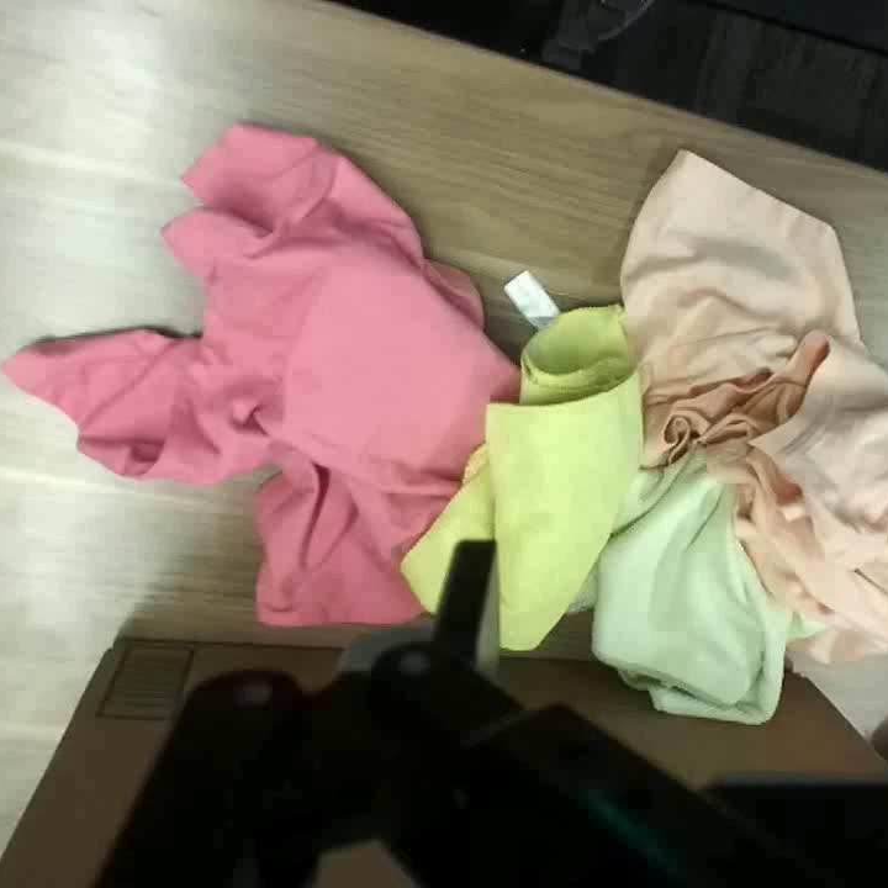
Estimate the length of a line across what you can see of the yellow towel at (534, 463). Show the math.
Actual span ~ 8.7 cm
Edge pixels: (485, 436), (618, 510)
Span in pixels = sqrt((618 - 485)**2 + (510 - 436)**2) = 152 px
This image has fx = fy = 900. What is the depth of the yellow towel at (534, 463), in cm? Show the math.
Depth = focal length * actual span / span in pixels = 900 * 8.7 / 152 = 51.5 cm
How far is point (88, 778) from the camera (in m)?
0.420
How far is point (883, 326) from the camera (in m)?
0.591
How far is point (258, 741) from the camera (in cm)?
9.8
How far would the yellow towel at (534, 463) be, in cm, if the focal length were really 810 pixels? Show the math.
Depth = focal length * actual span / span in pixels = 810 * 8.7 / 152 = 46.4 cm
